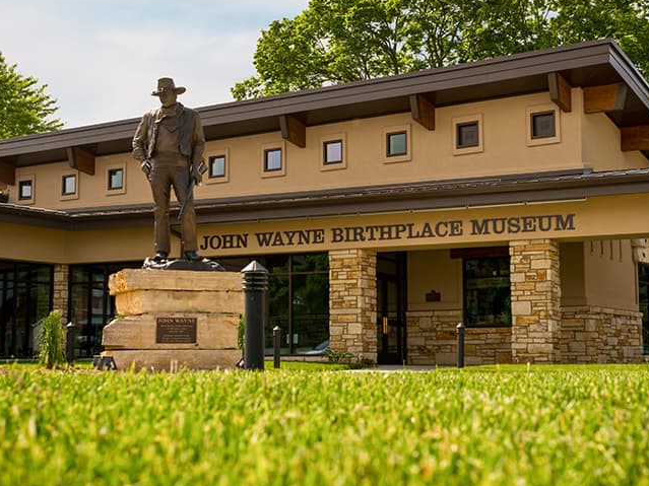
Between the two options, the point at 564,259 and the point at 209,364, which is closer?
the point at 209,364

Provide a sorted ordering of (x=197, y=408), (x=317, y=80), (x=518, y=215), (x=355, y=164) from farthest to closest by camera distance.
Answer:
(x=317, y=80) → (x=355, y=164) → (x=518, y=215) → (x=197, y=408)

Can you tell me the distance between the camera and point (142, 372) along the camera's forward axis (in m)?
8.74

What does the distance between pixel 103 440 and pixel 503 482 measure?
1.77 metres

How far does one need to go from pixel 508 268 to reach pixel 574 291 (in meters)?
2.09

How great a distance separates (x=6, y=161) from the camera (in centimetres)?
3110

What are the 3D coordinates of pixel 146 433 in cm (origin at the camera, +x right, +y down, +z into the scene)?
(-77, 83, 392)

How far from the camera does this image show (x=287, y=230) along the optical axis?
24.2 meters

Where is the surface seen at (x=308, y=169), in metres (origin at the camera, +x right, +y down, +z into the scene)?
(-0.46, -2.10, 25.81)

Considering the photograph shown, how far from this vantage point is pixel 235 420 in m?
4.48

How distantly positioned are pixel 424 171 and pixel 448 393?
17986 millimetres

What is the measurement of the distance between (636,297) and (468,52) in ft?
49.3

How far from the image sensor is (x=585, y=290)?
2341cm

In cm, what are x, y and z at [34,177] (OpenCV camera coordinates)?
(-984, -224, 3079)

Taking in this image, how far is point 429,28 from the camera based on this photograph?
38.8 meters

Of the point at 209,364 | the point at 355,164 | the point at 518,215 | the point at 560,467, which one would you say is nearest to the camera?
the point at 560,467

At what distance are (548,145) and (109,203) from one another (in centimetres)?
1417

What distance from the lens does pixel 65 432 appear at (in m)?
3.93

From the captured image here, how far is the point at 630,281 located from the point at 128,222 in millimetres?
15086

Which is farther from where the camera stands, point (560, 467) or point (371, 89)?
point (371, 89)

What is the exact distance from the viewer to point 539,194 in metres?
20.6

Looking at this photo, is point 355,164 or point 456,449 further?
point 355,164

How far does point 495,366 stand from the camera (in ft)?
51.0
